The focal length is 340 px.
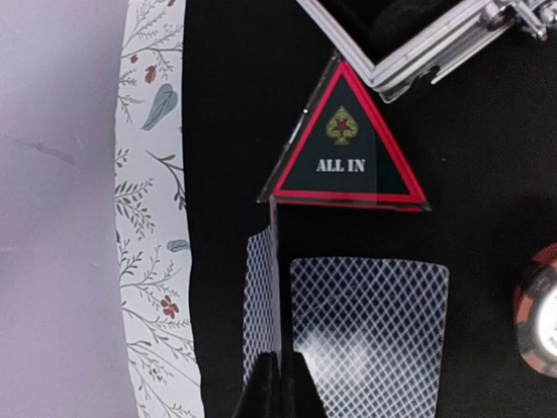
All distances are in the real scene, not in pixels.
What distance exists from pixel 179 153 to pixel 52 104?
0.142 m

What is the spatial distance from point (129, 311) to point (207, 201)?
0.109 meters

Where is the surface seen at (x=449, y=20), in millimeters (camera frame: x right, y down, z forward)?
(43, -47, 70)

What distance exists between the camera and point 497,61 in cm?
9.6

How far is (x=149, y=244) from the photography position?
0.630ft

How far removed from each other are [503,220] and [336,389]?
95 millimetres

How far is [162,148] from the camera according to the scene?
18.2 cm

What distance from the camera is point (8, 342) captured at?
0.632ft

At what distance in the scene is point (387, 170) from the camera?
11.6 centimetres

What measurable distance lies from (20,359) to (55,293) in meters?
0.064

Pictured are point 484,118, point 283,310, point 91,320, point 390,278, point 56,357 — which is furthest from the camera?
point 91,320

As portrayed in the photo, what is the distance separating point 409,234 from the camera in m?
0.118

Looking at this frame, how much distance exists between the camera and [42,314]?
8.68 inches

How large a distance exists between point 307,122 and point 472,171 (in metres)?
0.064

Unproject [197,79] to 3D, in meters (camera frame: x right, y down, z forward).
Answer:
(-0.039, -0.062, 0.155)

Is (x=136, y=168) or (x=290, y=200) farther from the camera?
(x=136, y=168)

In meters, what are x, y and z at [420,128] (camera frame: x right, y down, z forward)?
(0.050, -0.028, 0.113)

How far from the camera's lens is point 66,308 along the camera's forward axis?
239mm

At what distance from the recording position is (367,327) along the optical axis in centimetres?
12.6

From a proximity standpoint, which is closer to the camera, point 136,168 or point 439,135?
point 439,135

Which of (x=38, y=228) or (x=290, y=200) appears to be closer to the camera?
(x=290, y=200)

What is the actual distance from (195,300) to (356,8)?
14.8 cm

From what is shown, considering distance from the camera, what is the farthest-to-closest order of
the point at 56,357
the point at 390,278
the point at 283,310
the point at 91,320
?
the point at 91,320 > the point at 56,357 > the point at 283,310 > the point at 390,278
